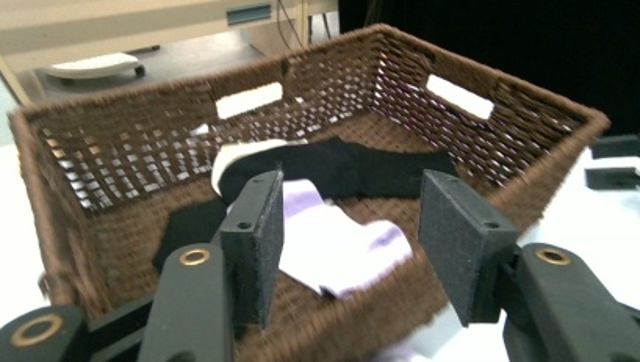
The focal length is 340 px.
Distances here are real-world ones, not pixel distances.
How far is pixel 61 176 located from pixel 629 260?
51.0cm

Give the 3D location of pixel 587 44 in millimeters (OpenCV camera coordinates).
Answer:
(797, -406, 1006)

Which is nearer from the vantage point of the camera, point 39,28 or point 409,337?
point 409,337

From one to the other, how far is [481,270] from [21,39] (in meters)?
1.556

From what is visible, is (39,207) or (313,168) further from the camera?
(313,168)

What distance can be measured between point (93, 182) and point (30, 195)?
5.08 inches

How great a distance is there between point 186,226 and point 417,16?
4.930 ft

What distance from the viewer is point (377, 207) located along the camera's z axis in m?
0.350

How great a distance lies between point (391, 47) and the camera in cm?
41.7

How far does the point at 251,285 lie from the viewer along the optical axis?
0.074 m

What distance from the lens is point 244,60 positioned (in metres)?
2.035

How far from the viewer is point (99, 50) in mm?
1277

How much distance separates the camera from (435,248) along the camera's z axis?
94mm

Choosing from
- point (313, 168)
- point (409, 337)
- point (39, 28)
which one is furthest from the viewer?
point (39, 28)

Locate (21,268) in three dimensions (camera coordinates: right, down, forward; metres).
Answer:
(-0.263, 0.077, 0.295)

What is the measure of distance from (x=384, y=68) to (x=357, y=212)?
0.677 feet

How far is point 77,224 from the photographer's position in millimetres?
246

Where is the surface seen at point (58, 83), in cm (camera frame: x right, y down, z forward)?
(-134.8, -50.1, 172.6)

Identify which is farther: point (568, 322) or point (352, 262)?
point (352, 262)

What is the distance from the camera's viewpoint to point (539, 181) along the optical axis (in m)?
0.237

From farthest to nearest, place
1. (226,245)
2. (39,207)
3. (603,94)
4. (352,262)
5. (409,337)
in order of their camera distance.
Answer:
1. (603,94)
2. (352,262)
3. (409,337)
4. (39,207)
5. (226,245)

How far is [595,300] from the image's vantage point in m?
0.056

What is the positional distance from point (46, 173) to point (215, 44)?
7.265ft
